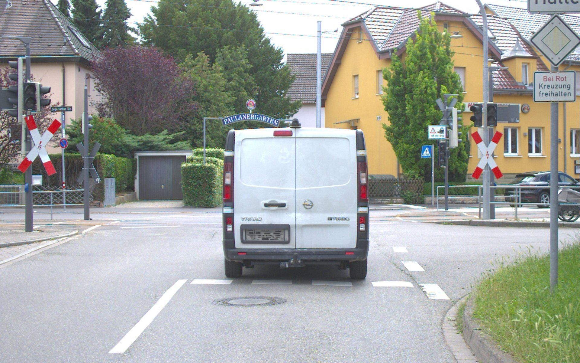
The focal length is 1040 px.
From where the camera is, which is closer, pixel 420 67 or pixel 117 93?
pixel 420 67

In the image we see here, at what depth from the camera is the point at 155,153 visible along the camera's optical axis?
51.2m

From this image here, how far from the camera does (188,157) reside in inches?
2020

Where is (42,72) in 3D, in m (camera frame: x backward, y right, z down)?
(-55.40, -13.14, -5.59)

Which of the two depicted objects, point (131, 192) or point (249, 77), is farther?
point (249, 77)

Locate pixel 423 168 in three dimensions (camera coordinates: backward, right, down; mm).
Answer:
(-52030, 6816, -446)

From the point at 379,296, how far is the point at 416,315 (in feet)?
5.23

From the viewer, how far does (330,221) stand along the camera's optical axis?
12378 mm

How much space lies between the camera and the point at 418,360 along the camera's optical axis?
27.1 ft

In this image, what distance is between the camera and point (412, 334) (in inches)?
370

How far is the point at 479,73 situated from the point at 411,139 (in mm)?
6192

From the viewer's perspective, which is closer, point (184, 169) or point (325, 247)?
point (325, 247)

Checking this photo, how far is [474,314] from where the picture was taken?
385 inches

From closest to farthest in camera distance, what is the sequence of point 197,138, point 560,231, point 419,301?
point 419,301 → point 560,231 → point 197,138

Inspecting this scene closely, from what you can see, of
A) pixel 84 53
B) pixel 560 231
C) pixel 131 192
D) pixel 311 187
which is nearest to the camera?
pixel 311 187

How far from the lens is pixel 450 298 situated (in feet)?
38.7

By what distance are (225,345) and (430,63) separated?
145 ft

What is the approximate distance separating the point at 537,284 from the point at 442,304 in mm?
1030

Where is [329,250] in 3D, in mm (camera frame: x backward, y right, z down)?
(-12366, 496, 855)

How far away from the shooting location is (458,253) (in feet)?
57.9

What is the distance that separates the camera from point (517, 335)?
7925 mm

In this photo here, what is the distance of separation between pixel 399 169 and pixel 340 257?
42791mm

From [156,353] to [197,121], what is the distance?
168 feet
